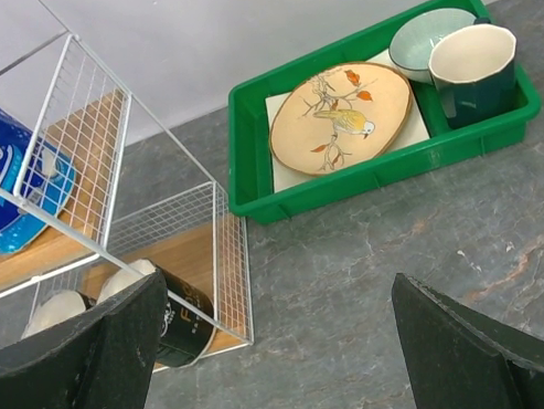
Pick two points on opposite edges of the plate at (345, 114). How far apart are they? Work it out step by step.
Real size ≈ 19.9 cm
Edge pixels: (270, 142), (410, 91)
Apparent size = √((410 - 270)² + (142 - 91)²) = 149 px
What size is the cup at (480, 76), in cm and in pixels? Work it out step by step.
Real size ≈ 9.7 cm
Edge pixels: (463, 29), (494, 115)
Apparent size = √((494 - 463)² + (115 - 29)²) = 91 px
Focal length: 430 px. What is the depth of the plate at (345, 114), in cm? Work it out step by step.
Distance = focal length · real size / apparent size = 430 · 19.9 / 149 = 57.4 cm
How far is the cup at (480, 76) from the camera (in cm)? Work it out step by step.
Distance = focal length · real size / apparent size = 430 · 9.7 / 91 = 45.8 cm
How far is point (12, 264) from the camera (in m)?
0.359
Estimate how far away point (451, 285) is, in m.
0.447
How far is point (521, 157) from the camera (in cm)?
48.3
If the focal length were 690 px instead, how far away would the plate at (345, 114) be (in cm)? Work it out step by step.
Distance = focal length · real size / apparent size = 690 · 19.9 / 149 = 92.2 cm
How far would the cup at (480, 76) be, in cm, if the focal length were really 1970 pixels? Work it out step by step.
Distance = focal length · real size / apparent size = 1970 · 9.7 / 91 = 210.0 cm
